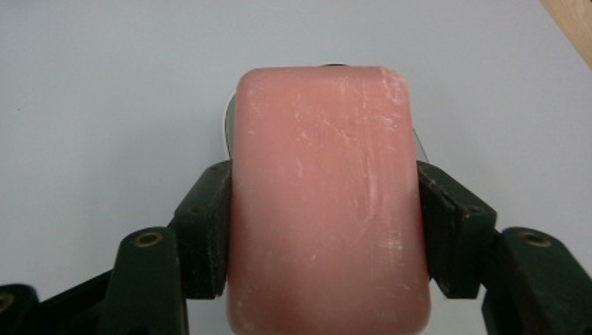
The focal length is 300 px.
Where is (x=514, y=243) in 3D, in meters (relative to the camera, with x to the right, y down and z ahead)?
(0.044, 0.015, 0.060)

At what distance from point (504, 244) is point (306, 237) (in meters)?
0.041

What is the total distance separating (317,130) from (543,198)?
211mm

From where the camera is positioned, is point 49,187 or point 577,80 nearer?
point 49,187

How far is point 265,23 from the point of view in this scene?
24.2 centimetres

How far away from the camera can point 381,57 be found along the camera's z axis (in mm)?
238

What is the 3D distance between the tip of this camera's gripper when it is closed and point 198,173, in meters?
0.106

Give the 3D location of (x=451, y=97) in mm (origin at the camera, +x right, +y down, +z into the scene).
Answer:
(119, -53, 230)

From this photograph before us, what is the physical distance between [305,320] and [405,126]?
0.169 ft

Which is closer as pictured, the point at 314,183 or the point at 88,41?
the point at 314,183

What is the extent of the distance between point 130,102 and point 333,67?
0.583ft

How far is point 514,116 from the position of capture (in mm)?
228

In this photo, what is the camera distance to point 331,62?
233mm

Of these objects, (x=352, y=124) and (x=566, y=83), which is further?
(x=566, y=83)

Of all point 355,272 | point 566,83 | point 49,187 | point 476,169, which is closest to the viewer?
point 355,272

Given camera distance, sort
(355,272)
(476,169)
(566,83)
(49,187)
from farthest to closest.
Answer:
(566,83) > (476,169) > (49,187) > (355,272)

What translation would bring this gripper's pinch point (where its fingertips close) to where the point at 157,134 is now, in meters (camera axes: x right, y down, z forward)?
(-0.100, -0.028, 0.088)

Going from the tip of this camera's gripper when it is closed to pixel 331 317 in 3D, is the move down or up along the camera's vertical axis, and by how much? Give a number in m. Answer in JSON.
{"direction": "down", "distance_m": 0.026}

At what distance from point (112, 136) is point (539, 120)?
0.307 meters

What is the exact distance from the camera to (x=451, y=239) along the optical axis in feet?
0.216

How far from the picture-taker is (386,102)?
76 mm

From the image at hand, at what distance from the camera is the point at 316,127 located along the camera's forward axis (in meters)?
0.075

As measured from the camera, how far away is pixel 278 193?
72mm

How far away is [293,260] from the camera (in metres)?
0.068

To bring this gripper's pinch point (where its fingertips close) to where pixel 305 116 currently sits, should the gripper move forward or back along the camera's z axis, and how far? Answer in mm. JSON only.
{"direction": "back", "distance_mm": 36}

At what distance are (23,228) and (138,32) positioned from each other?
15.4 centimetres

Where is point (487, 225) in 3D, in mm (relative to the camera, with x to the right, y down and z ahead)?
(40, 12, 63)
